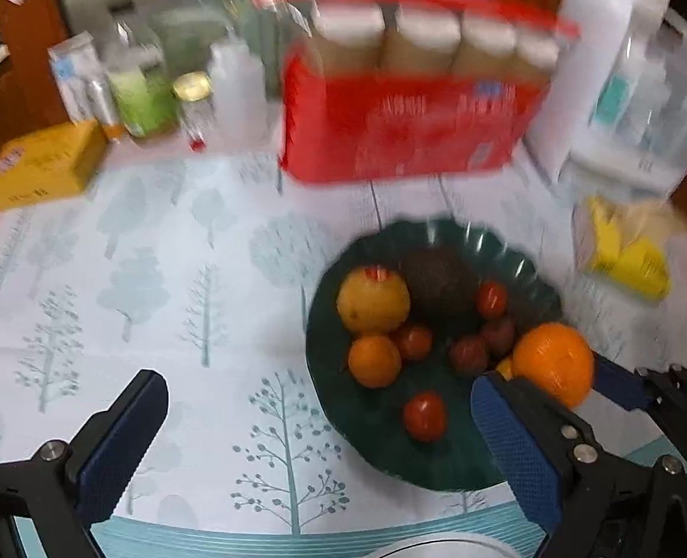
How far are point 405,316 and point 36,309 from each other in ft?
1.167

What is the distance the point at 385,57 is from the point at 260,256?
21.0 cm

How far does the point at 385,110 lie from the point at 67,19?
18.43 inches

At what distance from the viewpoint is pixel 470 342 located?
0.874 ft

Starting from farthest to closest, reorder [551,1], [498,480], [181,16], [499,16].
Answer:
[551,1], [181,16], [499,16], [498,480]

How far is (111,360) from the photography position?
0.260 metres

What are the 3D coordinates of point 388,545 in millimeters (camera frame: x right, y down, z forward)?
(37, 194, 211)

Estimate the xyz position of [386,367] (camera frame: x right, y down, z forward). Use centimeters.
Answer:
(3.1, 6.3, 25.0)

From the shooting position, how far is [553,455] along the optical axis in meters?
0.071

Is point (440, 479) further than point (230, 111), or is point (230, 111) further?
point (230, 111)

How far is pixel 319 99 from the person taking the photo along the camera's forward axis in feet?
0.878

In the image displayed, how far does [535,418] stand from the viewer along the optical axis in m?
0.085

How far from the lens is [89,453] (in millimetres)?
63

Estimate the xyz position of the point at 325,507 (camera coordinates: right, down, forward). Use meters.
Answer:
(-0.010, 0.164, 0.225)

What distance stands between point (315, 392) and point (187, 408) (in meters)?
0.101

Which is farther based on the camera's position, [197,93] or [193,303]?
[197,93]

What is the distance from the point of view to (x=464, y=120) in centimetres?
32.1

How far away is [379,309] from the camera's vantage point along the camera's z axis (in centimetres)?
25.6

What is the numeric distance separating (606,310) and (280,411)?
361mm

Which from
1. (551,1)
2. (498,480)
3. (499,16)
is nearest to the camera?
(498,480)

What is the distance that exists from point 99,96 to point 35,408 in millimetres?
374

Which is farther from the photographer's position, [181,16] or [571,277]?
[571,277]

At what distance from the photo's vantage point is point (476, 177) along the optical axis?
0.419 metres
